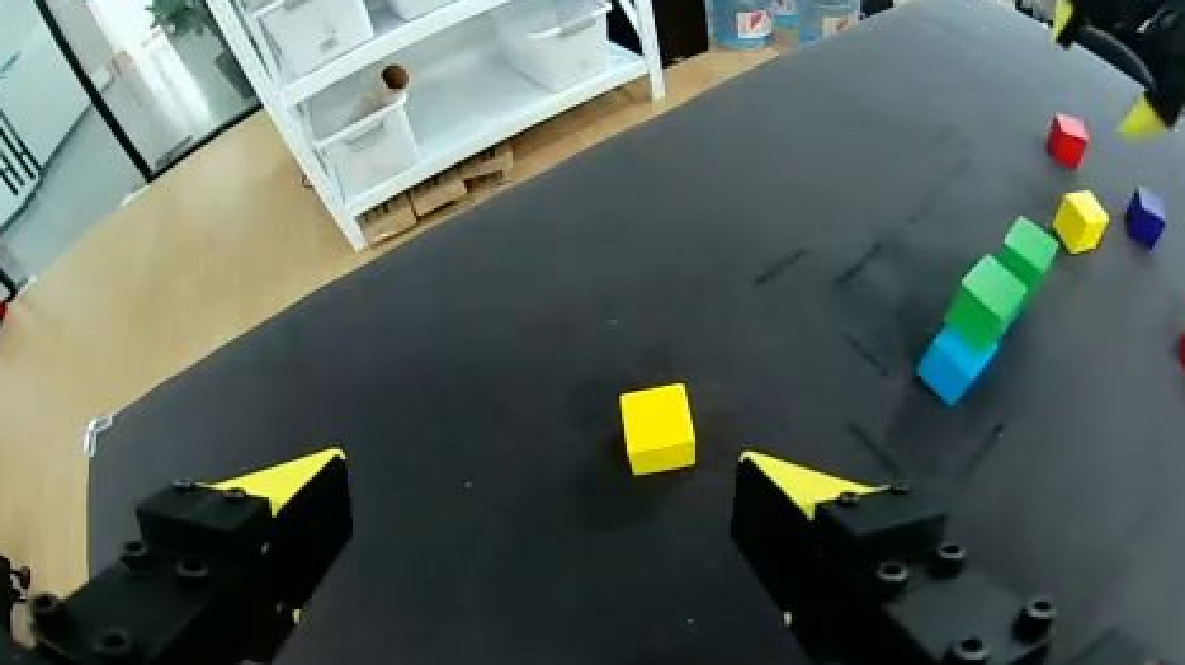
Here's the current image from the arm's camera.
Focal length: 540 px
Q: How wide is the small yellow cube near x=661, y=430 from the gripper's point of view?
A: 3.0 centimeters.
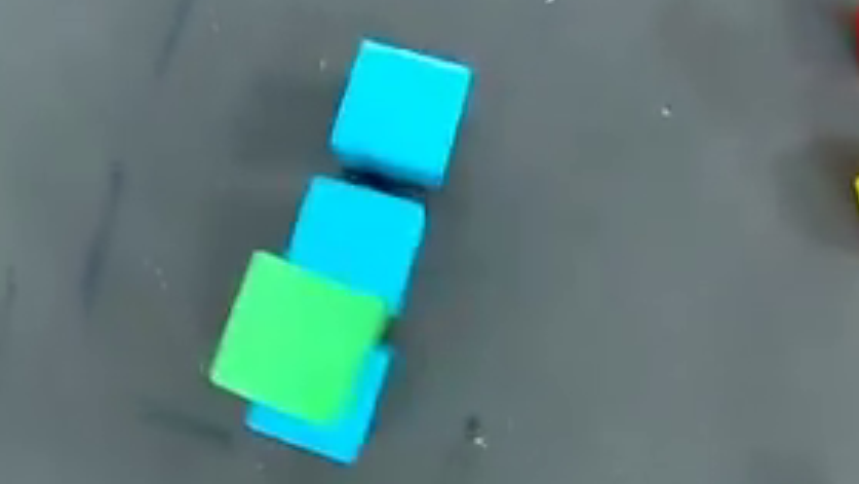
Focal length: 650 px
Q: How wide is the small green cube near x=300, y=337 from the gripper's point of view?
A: 3.0 centimeters.
